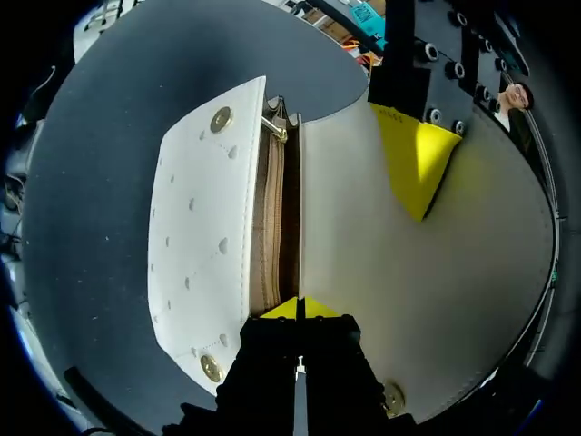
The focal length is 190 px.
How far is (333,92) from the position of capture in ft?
1.128

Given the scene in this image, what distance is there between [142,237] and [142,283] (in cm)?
4.6

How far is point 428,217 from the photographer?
62 mm

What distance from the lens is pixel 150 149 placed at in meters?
0.143

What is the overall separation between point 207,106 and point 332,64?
0.437m

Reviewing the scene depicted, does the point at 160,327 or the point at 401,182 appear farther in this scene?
the point at 160,327

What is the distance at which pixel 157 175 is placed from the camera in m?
0.139

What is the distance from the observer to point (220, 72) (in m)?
0.188

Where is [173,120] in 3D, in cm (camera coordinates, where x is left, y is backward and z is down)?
(14.3, -15.7, -11.8)

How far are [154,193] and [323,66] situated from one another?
0.435m

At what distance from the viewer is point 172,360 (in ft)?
0.452

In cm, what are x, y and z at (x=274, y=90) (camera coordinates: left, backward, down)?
(4.1, -24.6, -21.2)

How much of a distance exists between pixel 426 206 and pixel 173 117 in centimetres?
24.2

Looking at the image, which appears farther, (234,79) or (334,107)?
(334,107)

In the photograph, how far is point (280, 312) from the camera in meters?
0.091

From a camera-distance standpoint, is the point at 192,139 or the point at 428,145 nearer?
the point at 428,145

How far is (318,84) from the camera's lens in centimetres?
31.3
